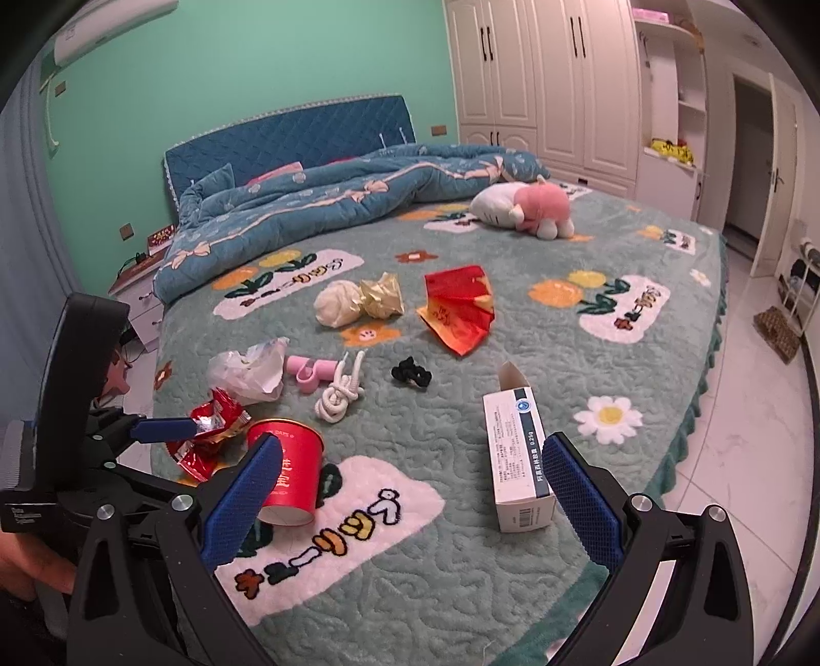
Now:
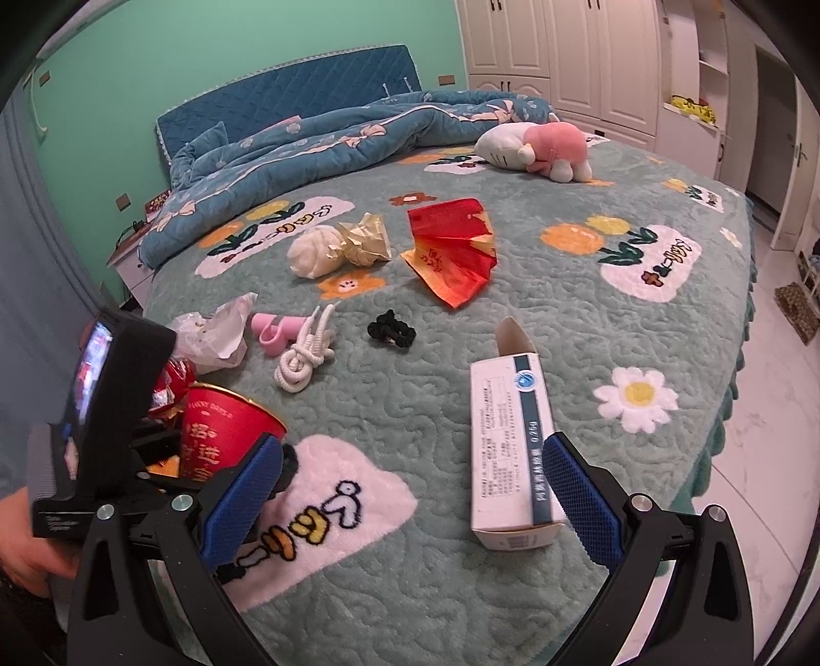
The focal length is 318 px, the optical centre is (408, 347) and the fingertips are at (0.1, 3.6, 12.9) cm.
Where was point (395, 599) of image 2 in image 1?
[435, 574]
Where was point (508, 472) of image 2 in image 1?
[516, 465]
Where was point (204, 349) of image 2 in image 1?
[250, 384]
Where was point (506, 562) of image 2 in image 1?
[516, 540]
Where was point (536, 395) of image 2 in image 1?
[531, 415]
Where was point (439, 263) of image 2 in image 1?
[448, 318]
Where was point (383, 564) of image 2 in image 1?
[422, 549]
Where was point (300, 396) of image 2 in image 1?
[338, 426]
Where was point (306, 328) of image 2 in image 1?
[340, 370]
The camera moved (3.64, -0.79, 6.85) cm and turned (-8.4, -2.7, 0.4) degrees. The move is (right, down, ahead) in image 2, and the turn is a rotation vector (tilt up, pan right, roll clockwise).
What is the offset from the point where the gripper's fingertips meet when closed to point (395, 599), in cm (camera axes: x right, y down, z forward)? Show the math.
Same point in image 1: (435, 574)
Lens distortion: too large to triangulate
Depth ≈ 13.8 cm
Right of the camera ≈ -0.7 cm
Down from the camera ≈ 14.4 cm
Offset = (right, down, depth) - fingertips = (-0.7, 14.4, 13.8) - (0.1, 3.6, 12.9) = (-0.8, 10.8, 0.9) cm
Between the fingers? no
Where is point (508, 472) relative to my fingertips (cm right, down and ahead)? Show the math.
Same point in image 1: (516, 465)
Lens distortion: too large to triangulate
Depth ≈ 13.3 cm
Right of the camera ≈ 4.6 cm
Down from the camera ≈ 5.8 cm
Offset = (right, down, depth) - fingertips = (4.6, 5.8, 13.3) - (0.1, 3.6, 12.9) = (4.5, 2.2, 0.4) cm
Between the fingers? no
